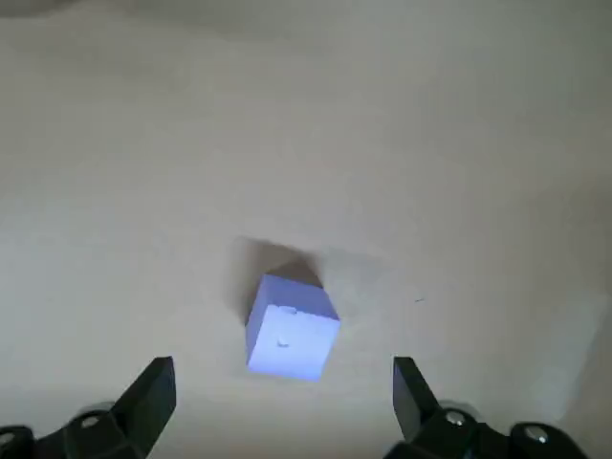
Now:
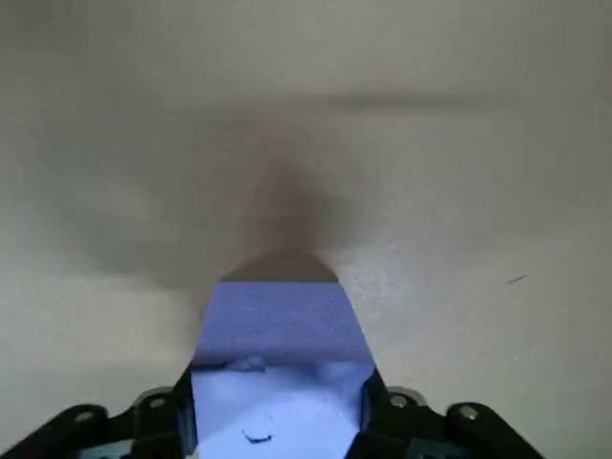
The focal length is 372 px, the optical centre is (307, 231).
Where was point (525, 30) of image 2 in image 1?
[433, 180]
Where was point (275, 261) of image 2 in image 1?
[298, 273]
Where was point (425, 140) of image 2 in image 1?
[381, 223]
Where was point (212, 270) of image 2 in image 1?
[266, 272]
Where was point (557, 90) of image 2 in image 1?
[447, 209]
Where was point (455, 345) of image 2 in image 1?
[384, 332]
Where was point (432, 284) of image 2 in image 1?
[376, 296]
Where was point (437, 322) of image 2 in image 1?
[376, 317]
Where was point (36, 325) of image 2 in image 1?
[170, 289]
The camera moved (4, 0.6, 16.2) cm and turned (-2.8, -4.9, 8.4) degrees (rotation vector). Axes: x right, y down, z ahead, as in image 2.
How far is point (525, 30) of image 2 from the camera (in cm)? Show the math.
Same point in image 1: (433, 180)
Lens distortion: small
Without the rotation = (433, 180) rotated by (2.8, 4.9, -8.4) degrees = (460, 138)
Parallax in y = 138 - 30 = 108 px
Pixels from centre = 138 - 231 = -93 px
Depth = (focal length * move down - pixels from centre * move ahead) / parallax = (372 * 0.6 - (-93) * 16.2) / 108 = (223.2 - (-1506.6)) / 108 = 1729.8 / 108 = 16.0 cm
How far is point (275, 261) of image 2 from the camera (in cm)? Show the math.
Same point in image 1: (298, 273)
Lens distortion: small
Without the rotation = (298, 273) rotated by (2.8, 4.9, -8.4) degrees = (335, 253)
Parallax in x = 335 - 275 = 60 px
Pixels from centre = 335 - 307 = 28 px
Depth = (focal length * move right - pixels from centre * move ahead) / parallax = (372 * 4 - 28 * 16.2) / 60 = (1488 - 453.6) / 60 = 1034.4 / 60 = 17.2 cm
